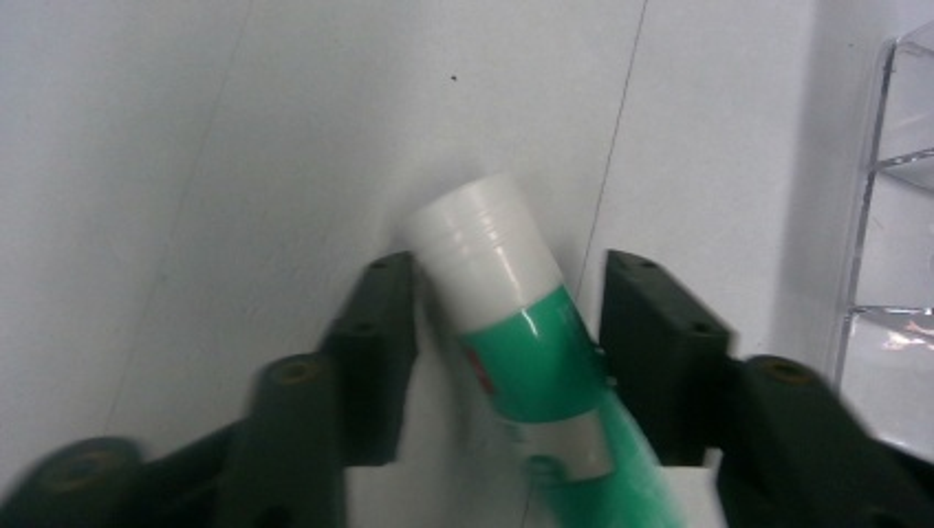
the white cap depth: 88 mm
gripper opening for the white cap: 23 mm
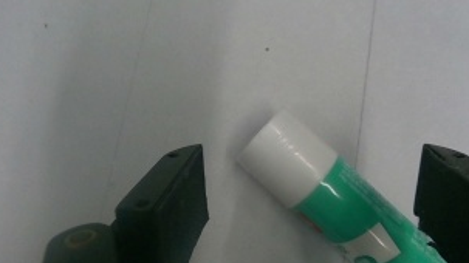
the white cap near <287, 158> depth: 109 mm
